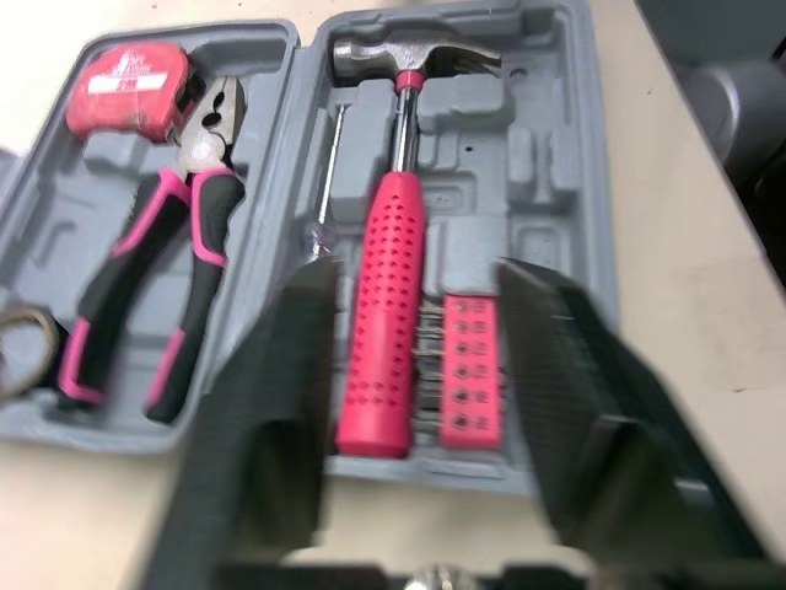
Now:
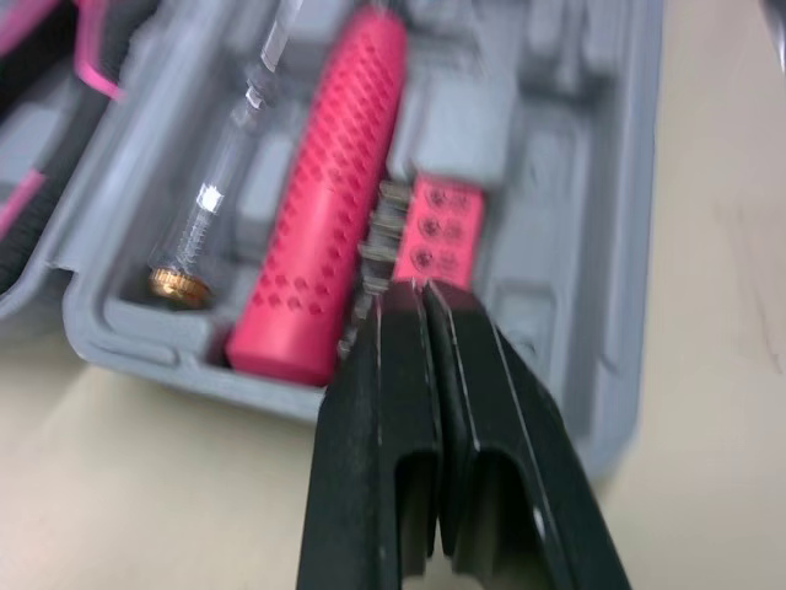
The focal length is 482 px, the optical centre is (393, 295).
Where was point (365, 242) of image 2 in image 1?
[416, 346]
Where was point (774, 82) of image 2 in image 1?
[704, 166]
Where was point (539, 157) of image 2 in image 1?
[533, 261]
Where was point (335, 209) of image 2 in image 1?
[392, 327]
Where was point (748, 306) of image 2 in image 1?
[710, 348]
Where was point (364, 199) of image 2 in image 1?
[410, 313]
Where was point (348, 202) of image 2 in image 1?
[399, 319]
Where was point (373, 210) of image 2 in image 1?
[419, 321]
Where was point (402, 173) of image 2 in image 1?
[434, 292]
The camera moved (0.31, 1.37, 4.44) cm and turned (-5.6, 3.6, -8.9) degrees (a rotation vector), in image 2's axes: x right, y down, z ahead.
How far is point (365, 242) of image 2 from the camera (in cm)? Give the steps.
Same point in image 1: (416, 346)
Lens distortion: small
With the camera's turn undone = (416, 346) rotated by (5.6, -3.6, 8.9) degrees = (381, 299)
Disparity in y = 299 - 242 = 57 px
Pixels from centre = 299 - 295 = 4 px
Depth = (focal length * move down - pixels from centre * move ahead) / disparity = (482 * 1.37 - 4 * 4.44) / 57 = (660.34 - 17.76) / 57 = 642.58 / 57 = 11.3 cm
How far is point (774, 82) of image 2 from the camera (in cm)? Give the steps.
Same point in image 1: (704, 166)
Lens distortion: too large to triangulate
Estimated depth: about 13.8 cm
